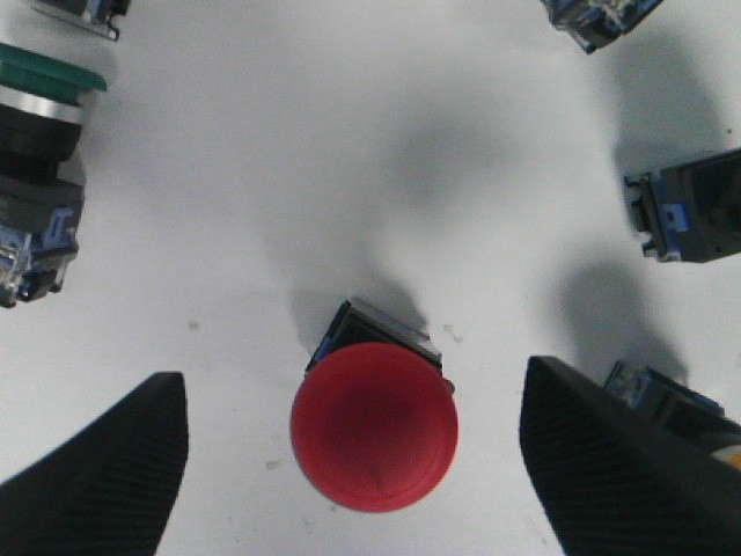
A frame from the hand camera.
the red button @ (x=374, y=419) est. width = 1.5 in
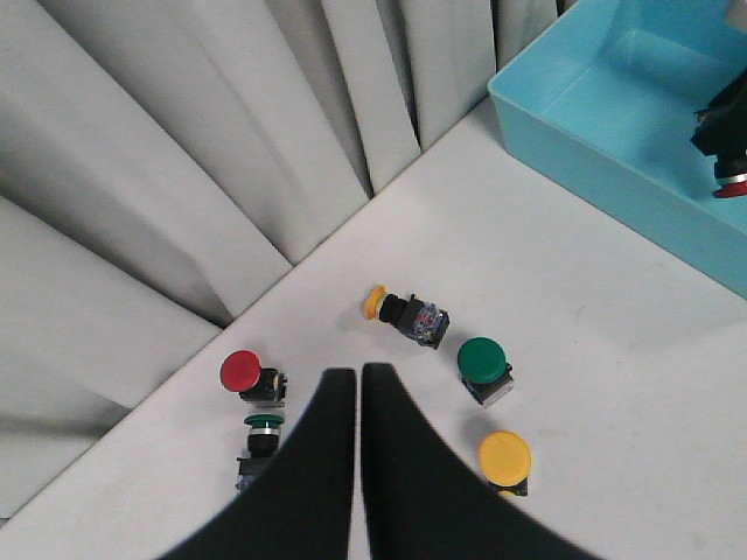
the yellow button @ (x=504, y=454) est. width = 1.4 in
